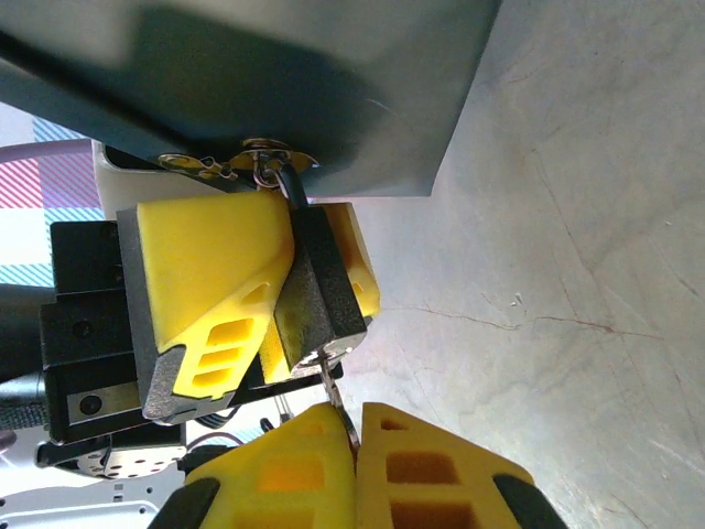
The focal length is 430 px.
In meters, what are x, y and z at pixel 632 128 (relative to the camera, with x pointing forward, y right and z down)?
(0.104, 0.069, -0.033)

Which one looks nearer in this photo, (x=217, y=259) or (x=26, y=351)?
(x=217, y=259)

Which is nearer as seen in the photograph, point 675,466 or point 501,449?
point 675,466

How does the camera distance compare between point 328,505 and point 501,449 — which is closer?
point 328,505

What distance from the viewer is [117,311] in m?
0.138

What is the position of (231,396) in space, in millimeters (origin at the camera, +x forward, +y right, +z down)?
(127, -34, 38)

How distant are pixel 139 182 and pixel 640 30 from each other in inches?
5.83

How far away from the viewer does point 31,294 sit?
19.4cm

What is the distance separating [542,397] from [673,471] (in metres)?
0.041

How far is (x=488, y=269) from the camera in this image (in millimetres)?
161

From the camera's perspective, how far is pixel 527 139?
138 millimetres

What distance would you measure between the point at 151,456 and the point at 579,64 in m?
0.270

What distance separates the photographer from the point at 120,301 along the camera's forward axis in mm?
139

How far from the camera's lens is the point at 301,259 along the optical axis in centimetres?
8.8

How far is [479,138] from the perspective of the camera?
161 millimetres

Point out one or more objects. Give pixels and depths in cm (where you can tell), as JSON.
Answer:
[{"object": "key", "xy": [334, 386]}, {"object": "padlock", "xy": [320, 292], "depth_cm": 8.4}]

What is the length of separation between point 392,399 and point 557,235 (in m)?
0.155

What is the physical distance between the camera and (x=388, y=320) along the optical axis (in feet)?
0.829
